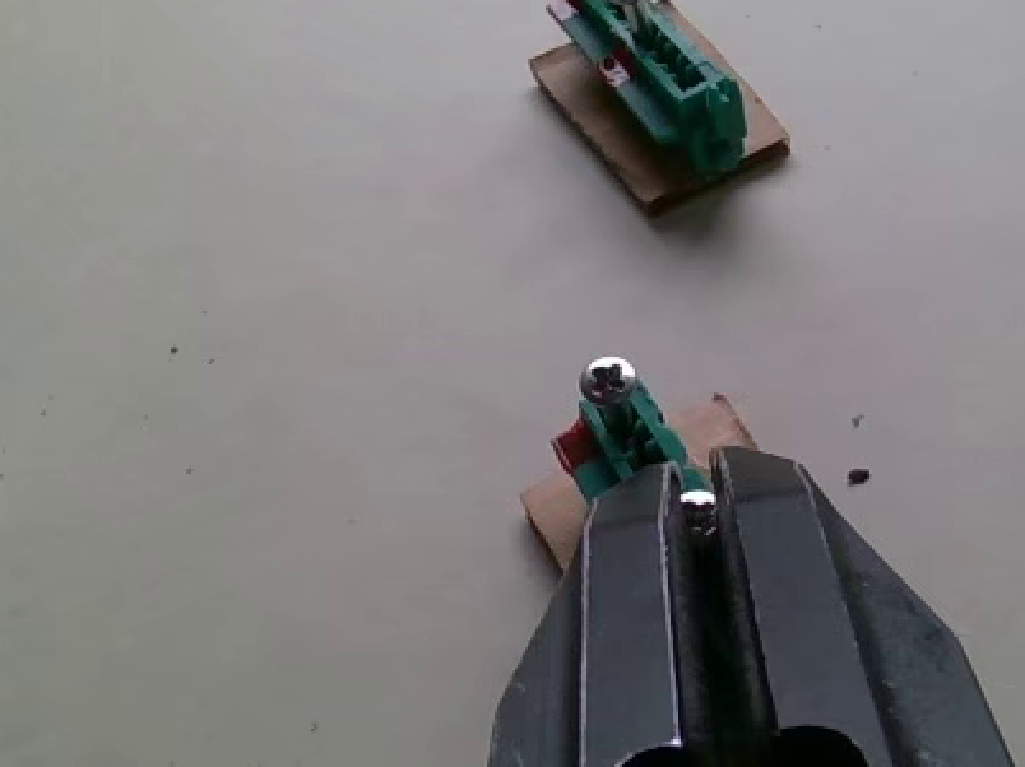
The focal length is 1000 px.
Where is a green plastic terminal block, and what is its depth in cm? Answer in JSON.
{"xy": [664, 77], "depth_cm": 13.9}
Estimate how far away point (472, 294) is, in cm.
14.2
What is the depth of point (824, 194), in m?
0.145
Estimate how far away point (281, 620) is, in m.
0.118
